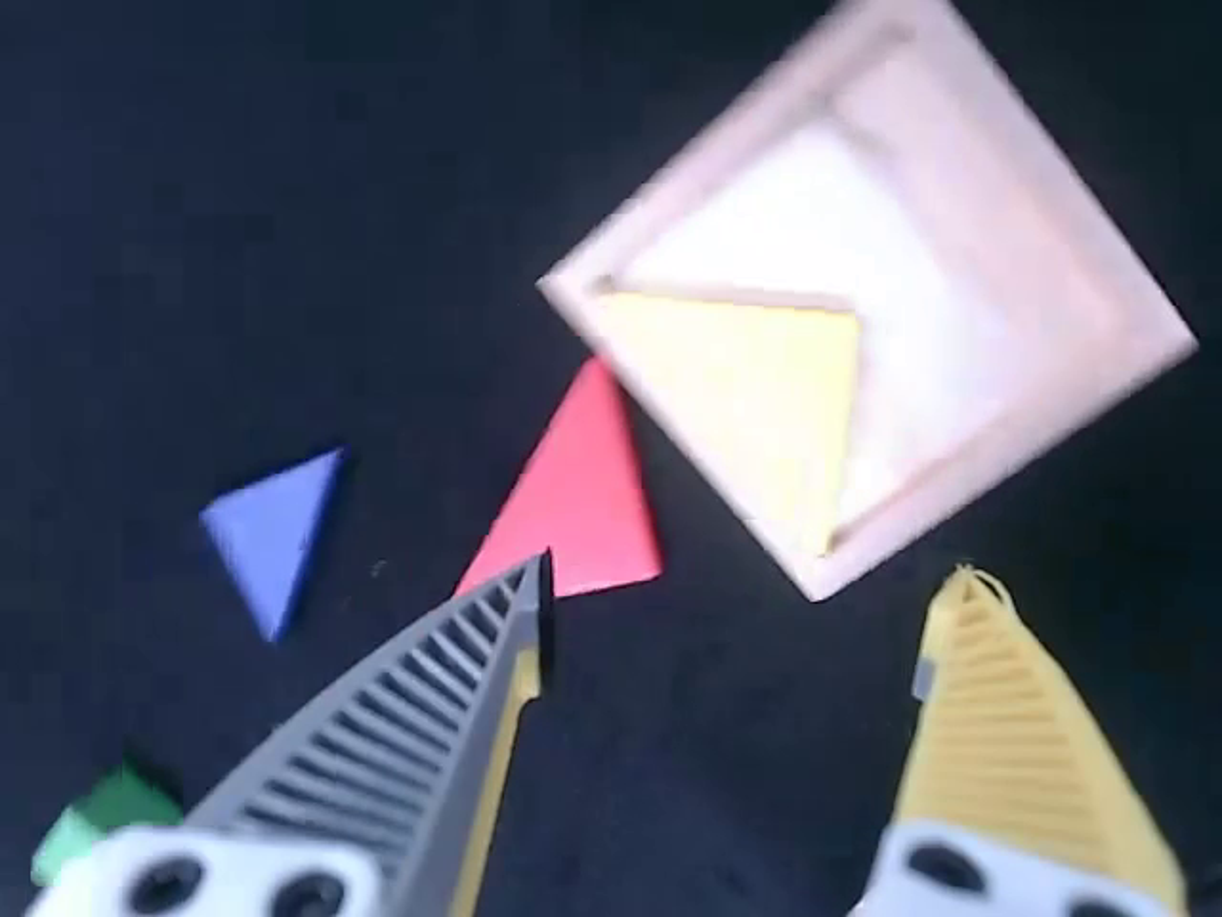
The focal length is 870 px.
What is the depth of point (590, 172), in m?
0.238
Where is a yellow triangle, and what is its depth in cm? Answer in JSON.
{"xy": [755, 392], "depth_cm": 23.9}
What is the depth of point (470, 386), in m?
0.256
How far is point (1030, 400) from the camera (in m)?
0.237
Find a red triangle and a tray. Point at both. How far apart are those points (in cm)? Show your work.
Red triangle: at (575, 507), depth ≈ 25.6 cm
Tray: at (1070, 258), depth ≈ 23.0 cm
Gap across the image ≈ 14.7 cm
Depth gap = 25.6 − 23.0 = 2.6 cm
Total distance = √(gap across the image² + depth gap²) = √(14.7² + 2.6²) = 14.9 cm
